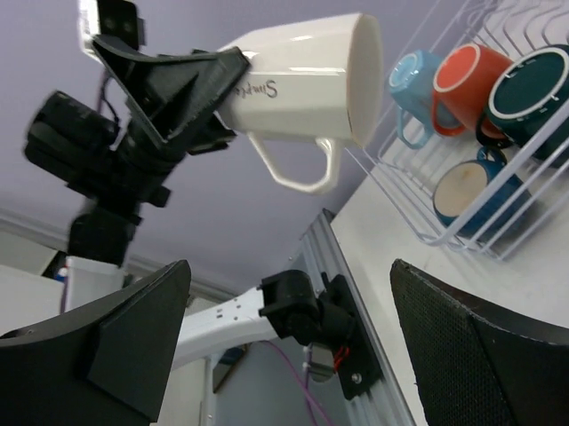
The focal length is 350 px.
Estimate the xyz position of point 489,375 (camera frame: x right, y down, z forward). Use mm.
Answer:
(44, 35, 76)

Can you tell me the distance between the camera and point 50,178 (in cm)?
64.4

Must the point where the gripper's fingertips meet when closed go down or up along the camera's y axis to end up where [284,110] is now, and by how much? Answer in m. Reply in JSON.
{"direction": "up", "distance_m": 0.088}

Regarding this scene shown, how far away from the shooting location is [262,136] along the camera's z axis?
10.10 inches

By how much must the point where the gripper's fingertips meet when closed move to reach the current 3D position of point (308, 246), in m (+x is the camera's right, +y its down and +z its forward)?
(0.038, 0.041, 0.597)

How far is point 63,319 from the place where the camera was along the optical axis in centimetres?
8.5

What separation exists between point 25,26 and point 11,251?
261.6 cm

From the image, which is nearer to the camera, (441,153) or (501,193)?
(501,193)

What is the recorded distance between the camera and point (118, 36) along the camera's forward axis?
0.30 meters

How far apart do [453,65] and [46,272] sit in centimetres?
294.8

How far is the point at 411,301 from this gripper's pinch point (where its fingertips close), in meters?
0.05

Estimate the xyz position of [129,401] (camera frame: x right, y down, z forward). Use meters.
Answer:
(-0.044, 0.050, 0.094)

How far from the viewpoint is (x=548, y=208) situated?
1.163 feet

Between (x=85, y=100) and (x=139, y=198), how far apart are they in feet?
1.10

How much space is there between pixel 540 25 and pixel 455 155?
19.8 cm

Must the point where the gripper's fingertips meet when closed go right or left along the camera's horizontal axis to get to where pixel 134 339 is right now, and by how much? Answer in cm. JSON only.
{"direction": "left", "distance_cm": 4.2}

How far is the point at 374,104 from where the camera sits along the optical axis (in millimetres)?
249

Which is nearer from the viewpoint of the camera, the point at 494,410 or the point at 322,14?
the point at 494,410

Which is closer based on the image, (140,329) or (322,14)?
(140,329)

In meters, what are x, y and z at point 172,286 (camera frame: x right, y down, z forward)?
(-0.043, 0.025, 0.126)

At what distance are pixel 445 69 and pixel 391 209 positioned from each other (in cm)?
24.2

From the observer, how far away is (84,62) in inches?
21.68

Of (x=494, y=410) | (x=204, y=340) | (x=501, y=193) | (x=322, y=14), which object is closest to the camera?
(x=494, y=410)

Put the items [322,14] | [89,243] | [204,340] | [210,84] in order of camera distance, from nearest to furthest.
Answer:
[210,84], [89,243], [204,340], [322,14]

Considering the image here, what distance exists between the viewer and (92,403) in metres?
0.08

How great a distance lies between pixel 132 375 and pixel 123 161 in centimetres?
28.1

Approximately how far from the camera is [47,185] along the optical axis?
0.65 m
